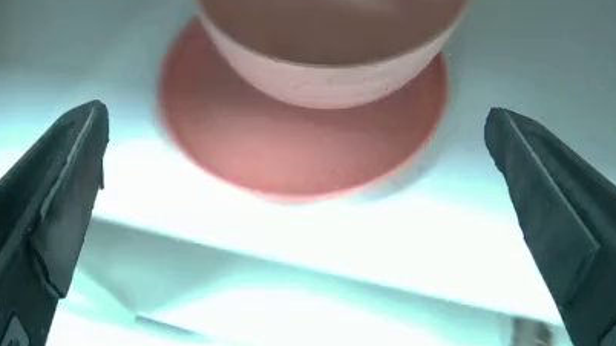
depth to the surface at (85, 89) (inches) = 14
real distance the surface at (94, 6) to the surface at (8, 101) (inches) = 4
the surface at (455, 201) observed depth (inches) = 12
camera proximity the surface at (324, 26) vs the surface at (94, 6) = surface at (324, 26)
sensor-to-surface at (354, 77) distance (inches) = 11
